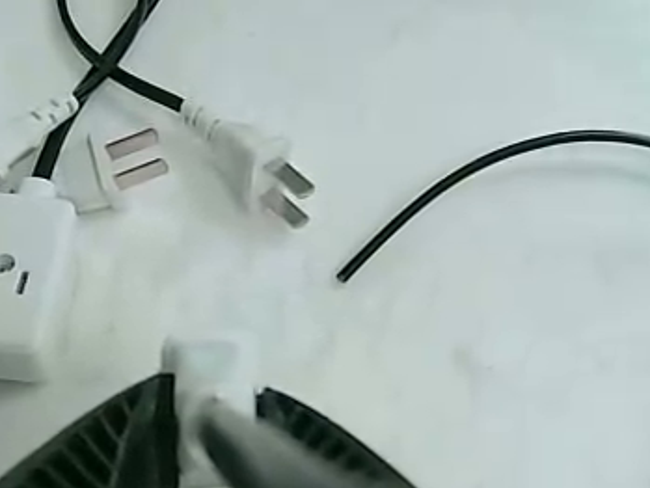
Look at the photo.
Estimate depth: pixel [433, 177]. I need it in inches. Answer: 10.4 inches
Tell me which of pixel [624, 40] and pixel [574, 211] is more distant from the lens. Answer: pixel [624, 40]
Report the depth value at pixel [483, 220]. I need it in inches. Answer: 10.1 inches
